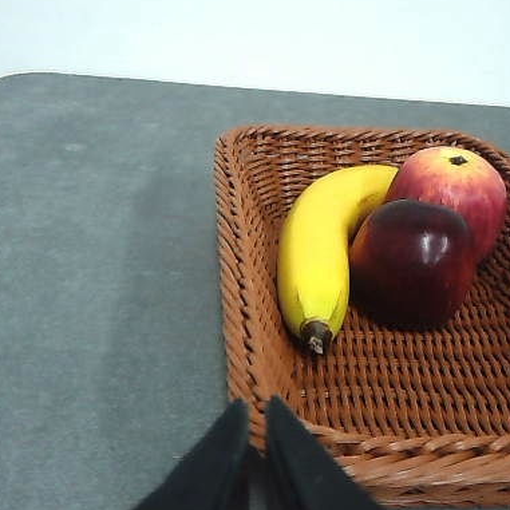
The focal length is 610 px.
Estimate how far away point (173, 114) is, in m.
0.625
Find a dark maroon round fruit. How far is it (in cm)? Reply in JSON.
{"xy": [414, 257], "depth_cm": 30.2}
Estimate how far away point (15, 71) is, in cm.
70.0
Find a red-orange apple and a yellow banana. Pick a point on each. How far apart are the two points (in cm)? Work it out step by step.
Red-orange apple: pixel (451, 182), depth ≈ 34.2 cm
Yellow banana: pixel (317, 249), depth ≈ 32.1 cm
Gap across the image ≈ 8.6 cm
Depth gap = 34.2 - 32.1 = 2.1 cm
Straight-line distance = √(gap across the image² + depth gap²) = √(8.6² + 2.1²) = 8.9 cm
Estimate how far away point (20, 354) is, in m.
0.309
